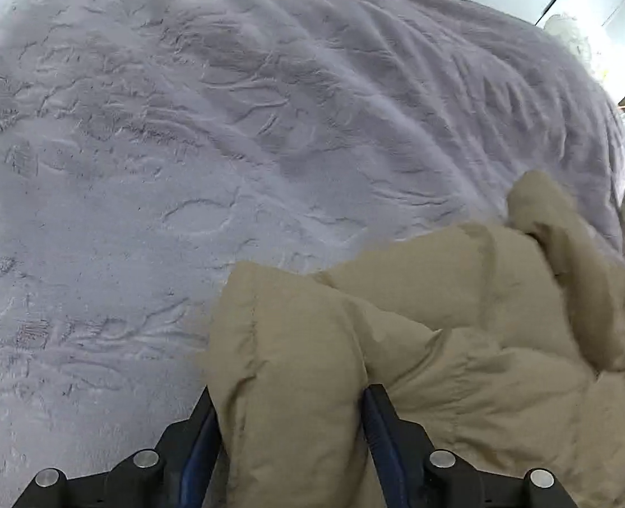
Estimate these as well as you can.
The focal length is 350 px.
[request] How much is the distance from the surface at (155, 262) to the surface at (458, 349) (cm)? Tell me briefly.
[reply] The straight-line distance between the surface at (155, 262) and the surface at (458, 349) is 12.3cm.
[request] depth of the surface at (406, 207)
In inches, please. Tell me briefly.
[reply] Measured from the camera, the surface at (406, 207) is 7.3in away.
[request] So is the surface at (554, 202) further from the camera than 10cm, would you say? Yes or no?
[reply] yes
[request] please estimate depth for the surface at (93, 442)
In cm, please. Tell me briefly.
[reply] The camera sees the surface at (93, 442) at a depth of 8.6cm.
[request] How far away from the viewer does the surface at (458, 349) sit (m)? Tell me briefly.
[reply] The surface at (458, 349) is at a depth of 0.122m.
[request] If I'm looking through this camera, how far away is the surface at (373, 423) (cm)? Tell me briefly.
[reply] The surface at (373, 423) lies at roughly 8.8cm from the camera.
